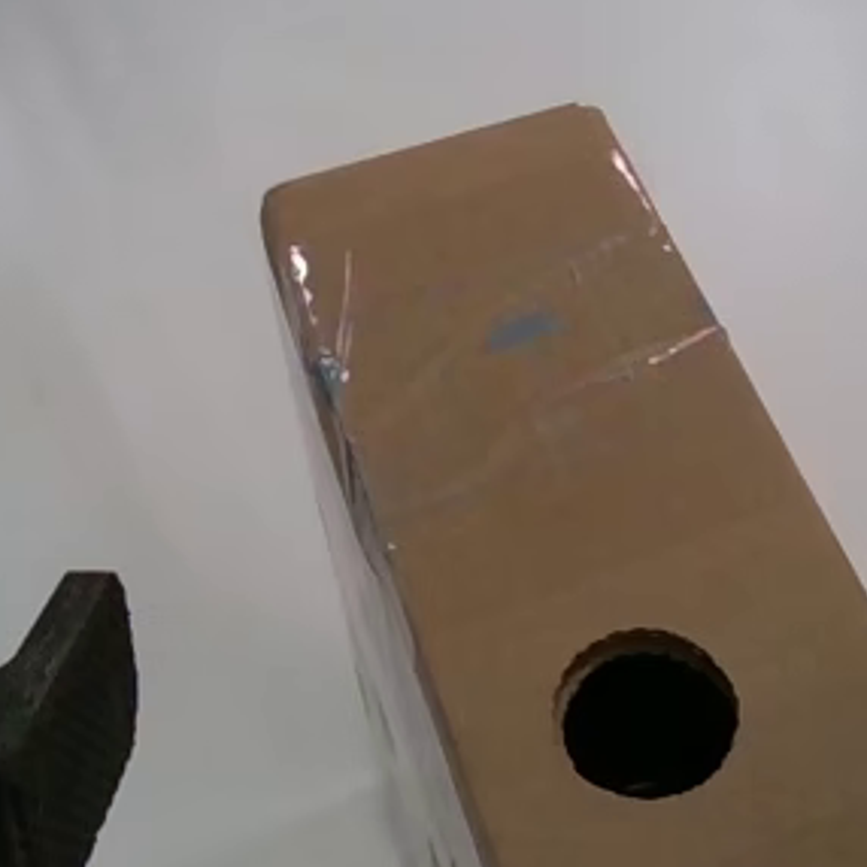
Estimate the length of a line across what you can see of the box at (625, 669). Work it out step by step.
True size ≈ 4.6 cm
Edge pixels: (445, 738), (859, 580)
Size in the image = sqrt((859 - 445)^2 + (738 - 580)^2) = 443 px
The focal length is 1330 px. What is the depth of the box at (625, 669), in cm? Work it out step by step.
Distance from the camera = focal length * true size / size in the image = 1330 * 4.6 / 443 = 13.8 cm
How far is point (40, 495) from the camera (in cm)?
44.4
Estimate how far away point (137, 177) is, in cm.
51.1
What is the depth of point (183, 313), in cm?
47.7
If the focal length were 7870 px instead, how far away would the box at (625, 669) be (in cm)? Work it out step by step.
Distance from the camera = focal length * true size / size in the image = 7870 * 4.6 / 443 = 81.7 cm
